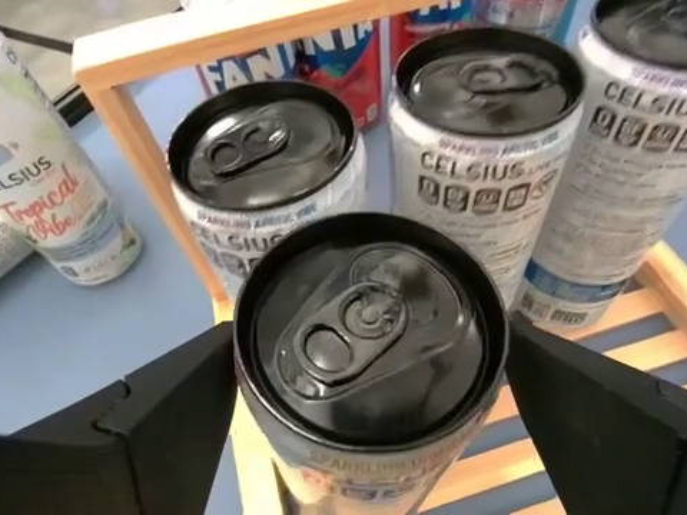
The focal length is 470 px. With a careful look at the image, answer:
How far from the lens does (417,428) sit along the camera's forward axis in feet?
0.28

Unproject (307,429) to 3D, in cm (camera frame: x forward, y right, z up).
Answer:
(8.4, -0.7, -3.1)

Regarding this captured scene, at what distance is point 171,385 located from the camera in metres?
0.07

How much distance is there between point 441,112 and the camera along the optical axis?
0.429ft

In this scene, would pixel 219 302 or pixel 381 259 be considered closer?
pixel 381 259

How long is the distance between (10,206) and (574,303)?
0.965 ft

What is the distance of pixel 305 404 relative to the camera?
8.7cm

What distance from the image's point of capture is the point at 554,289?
22.2 centimetres

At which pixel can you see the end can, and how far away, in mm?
[369, 329], 93 mm

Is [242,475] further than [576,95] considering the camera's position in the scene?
Yes

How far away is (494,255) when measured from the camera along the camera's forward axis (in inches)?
6.30

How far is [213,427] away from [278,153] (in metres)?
0.07

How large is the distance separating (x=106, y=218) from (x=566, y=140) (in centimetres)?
25.6

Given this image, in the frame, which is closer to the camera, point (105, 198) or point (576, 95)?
point (576, 95)

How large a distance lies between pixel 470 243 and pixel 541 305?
103 millimetres

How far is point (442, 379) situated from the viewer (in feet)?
0.30

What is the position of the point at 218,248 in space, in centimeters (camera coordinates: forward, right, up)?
(13.5, -3.7, 0.3)

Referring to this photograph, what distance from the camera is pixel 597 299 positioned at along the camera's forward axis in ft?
0.72
